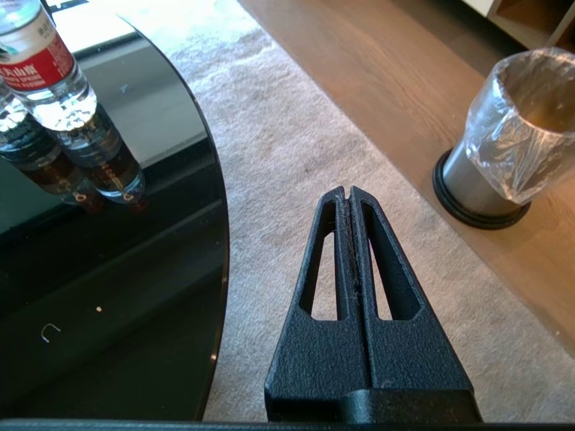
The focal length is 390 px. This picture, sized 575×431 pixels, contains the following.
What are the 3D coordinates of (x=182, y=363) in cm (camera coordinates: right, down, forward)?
(-8.0, 11.4, 30.3)

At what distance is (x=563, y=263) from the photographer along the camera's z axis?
2.655 ft

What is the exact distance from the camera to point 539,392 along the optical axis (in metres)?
0.689

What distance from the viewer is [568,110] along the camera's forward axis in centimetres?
71.1

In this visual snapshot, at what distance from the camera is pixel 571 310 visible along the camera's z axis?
0.761 m

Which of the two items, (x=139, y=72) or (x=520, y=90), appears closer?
(x=139, y=72)

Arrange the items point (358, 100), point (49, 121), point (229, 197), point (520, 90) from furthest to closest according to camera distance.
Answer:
1. point (358, 100)
2. point (229, 197)
3. point (520, 90)
4. point (49, 121)

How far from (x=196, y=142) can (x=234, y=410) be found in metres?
0.508

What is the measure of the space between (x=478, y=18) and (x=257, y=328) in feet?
3.827

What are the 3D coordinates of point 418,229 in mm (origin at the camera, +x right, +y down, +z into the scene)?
(289, 32, 851)

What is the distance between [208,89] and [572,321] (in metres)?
1.004

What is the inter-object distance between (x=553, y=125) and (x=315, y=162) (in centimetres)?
50.2

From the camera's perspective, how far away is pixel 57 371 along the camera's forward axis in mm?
301

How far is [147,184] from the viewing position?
37.9cm

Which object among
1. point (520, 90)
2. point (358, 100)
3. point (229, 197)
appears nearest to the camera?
point (520, 90)

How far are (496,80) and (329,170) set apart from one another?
402 millimetres

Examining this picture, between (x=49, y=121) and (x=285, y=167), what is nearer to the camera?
(x=49, y=121)

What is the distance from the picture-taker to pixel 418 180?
919 millimetres

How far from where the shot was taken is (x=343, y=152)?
954mm

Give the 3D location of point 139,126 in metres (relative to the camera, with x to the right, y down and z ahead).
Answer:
(-0.150, -0.091, 0.413)

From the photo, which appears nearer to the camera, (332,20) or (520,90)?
(520,90)

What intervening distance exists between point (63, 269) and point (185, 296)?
0.349ft

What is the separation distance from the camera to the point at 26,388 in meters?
0.295
